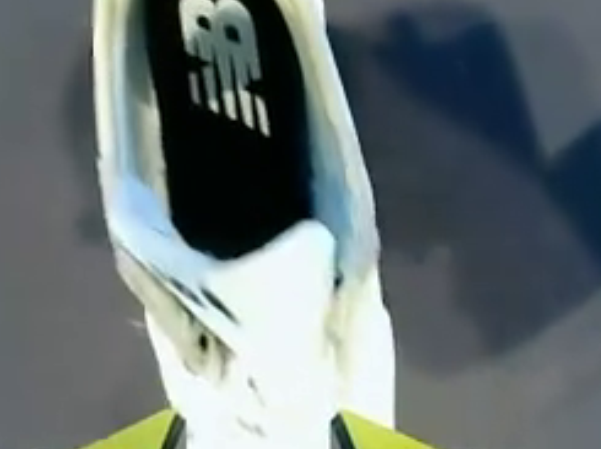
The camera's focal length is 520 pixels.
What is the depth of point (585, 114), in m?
0.233
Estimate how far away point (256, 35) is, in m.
0.188
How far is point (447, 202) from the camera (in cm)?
24.3
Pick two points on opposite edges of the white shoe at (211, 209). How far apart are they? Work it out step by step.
Actual size ≈ 7.8 cm
Edge pixels: (112, 235), (366, 170)
Size in the image = √((366 − 112)² + (235 − 170)²) = 262 px
